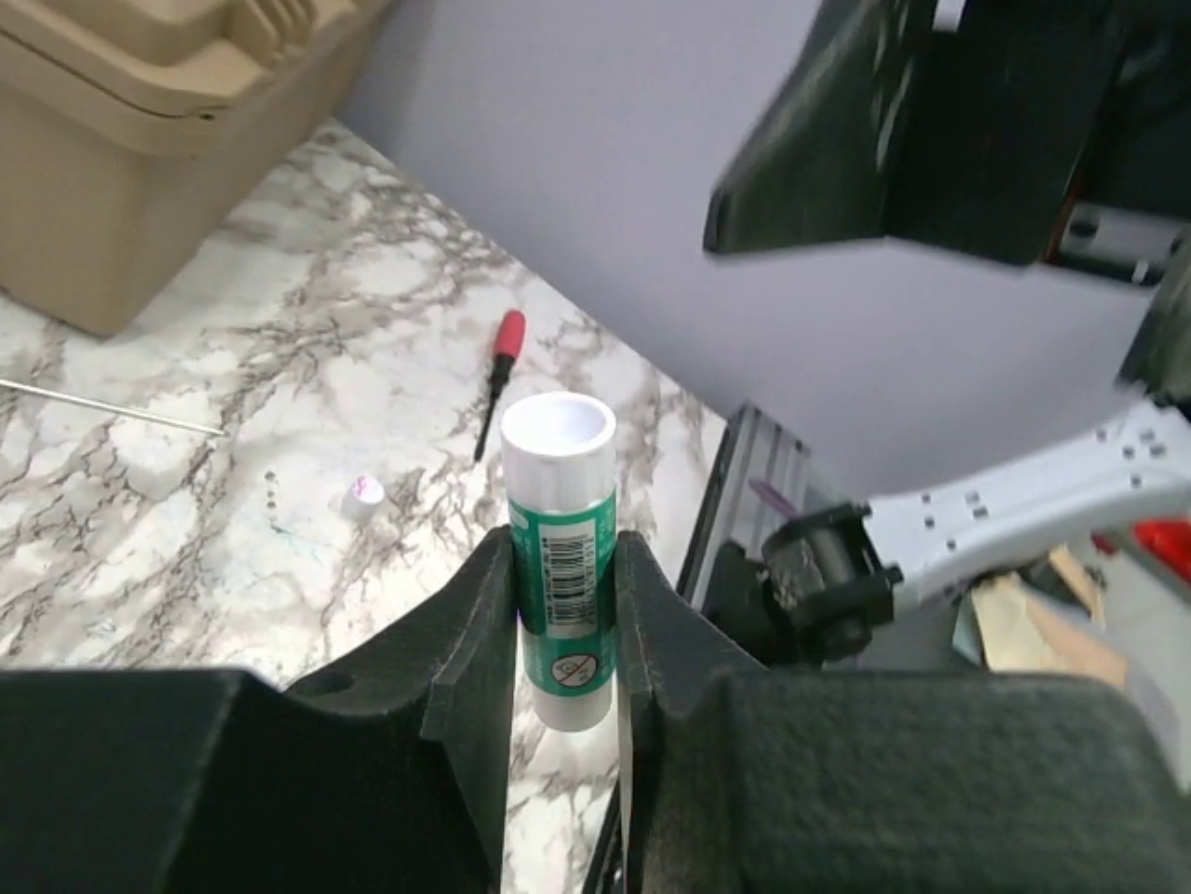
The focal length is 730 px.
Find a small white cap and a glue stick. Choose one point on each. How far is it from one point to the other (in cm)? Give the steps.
Small white cap: at (365, 494), depth: about 43.9 cm
Glue stick: at (555, 436), depth: about 12.0 cm
Gap in the image plane: about 13.7 cm
Depth gap = 43.9 - 12.0 = 31.9 cm
Total distance = sqrt(gap in the image plane^2 + depth gap^2) = sqrt(13.7^2 + 31.9^2) = 34.7 cm
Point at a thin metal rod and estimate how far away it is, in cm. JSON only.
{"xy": [13, 386], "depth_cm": 38.0}
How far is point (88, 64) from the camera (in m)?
0.288
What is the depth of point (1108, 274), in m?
0.167
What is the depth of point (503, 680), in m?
0.121
